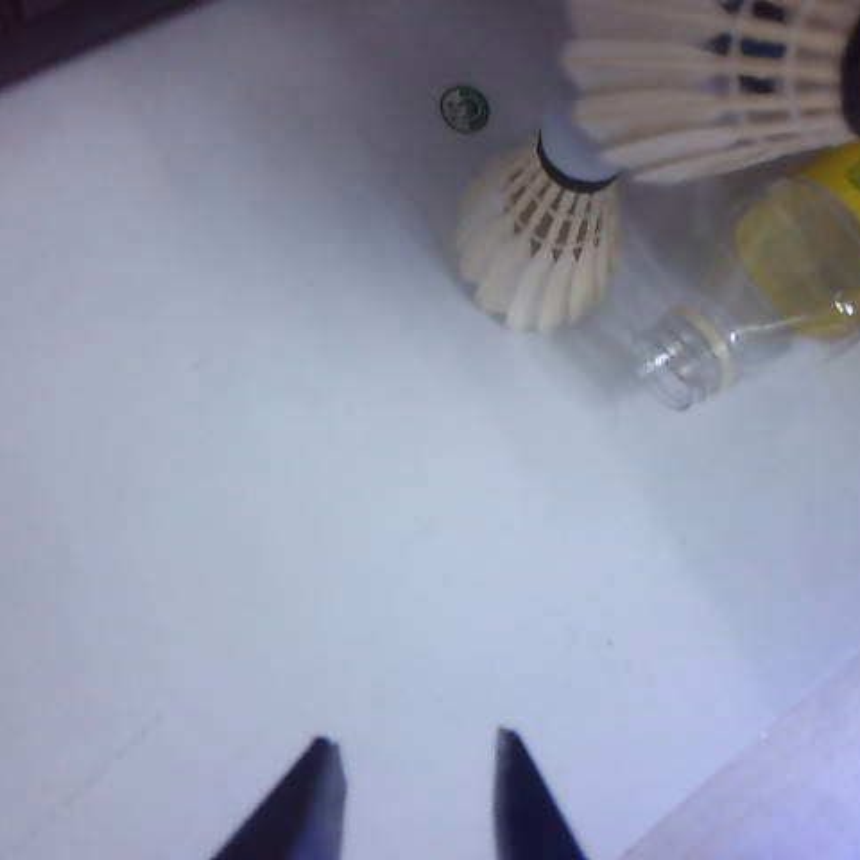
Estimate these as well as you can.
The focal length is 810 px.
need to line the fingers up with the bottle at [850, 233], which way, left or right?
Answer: right
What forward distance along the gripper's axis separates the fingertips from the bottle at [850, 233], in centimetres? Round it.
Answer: ~18 cm
